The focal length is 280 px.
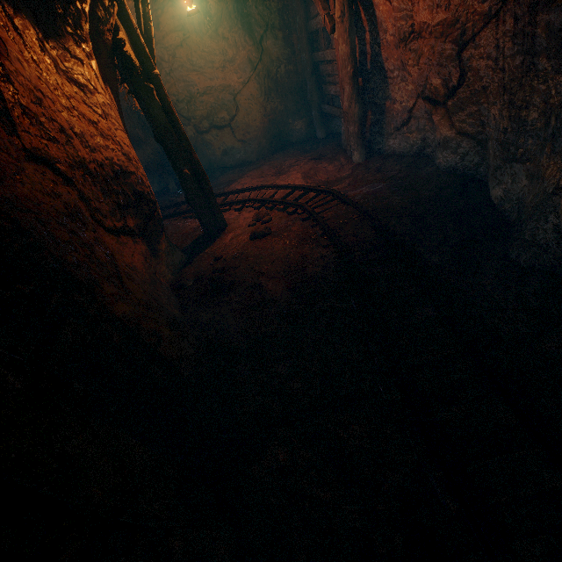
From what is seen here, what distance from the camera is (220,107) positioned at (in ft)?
30.3

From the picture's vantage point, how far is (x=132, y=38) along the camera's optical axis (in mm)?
4312

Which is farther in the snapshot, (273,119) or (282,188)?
(273,119)

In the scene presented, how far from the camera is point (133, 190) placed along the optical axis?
403cm

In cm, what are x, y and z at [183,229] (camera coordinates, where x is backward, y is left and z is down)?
(-708, 247, -129)

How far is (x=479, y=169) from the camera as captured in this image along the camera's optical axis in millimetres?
4980

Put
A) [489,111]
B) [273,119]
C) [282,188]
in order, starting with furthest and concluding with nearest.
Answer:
[273,119]
[282,188]
[489,111]

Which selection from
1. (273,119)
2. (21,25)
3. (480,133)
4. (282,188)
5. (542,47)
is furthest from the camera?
(273,119)

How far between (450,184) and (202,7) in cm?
782

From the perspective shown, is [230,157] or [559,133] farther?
[230,157]

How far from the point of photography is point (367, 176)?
6.63 meters

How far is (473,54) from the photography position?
3.92 metres

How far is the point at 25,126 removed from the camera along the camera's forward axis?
2346 mm

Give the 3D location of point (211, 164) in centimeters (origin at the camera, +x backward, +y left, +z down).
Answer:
(-1049, 261, -434)

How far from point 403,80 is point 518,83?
2.86 meters

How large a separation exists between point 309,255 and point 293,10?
8.29m

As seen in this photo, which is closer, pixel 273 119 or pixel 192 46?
pixel 192 46

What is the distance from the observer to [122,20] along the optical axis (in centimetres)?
419

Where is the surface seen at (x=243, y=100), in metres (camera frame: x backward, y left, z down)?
(-9.12, 1.21, -5.85)

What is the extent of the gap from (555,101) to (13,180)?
5.31 meters

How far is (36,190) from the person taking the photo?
7.49 ft

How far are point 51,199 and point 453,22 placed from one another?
5421 mm

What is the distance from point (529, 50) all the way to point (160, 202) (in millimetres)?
8895
